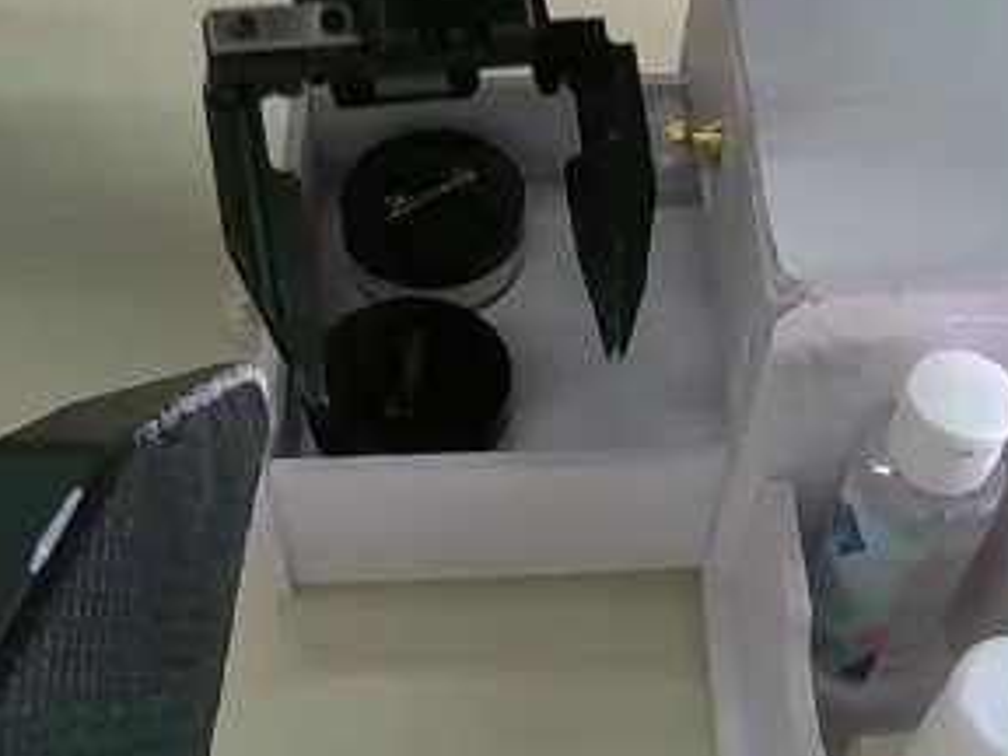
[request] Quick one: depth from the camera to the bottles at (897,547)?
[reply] The bottles at (897,547) sits about 28.4 cm away.
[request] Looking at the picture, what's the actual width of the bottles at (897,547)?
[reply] Close to 3.1 cm.
